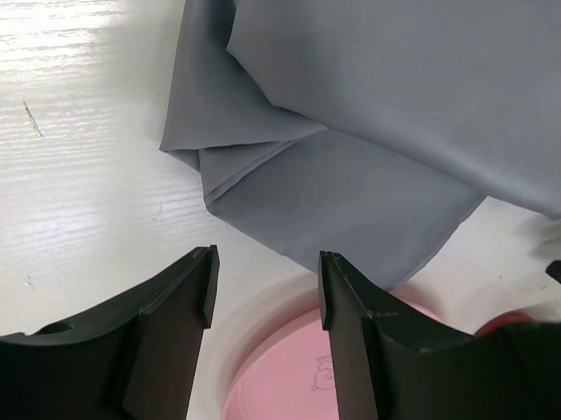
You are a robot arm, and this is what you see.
Input: Say the depth of point 277,2. [mm] Reply in plain English.
Output: It's about 175 mm away.
Input: Say the depth of point 531,212. [mm] Reply in plain English.
Output: It's about 308 mm away.
Input: Say the depth of point 201,258. [mm] Reply in plain English.
Output: It's about 135 mm away.
Input: Say the depth of point 206,37. [mm] Reply in plain English.
Output: It's about 177 mm away.
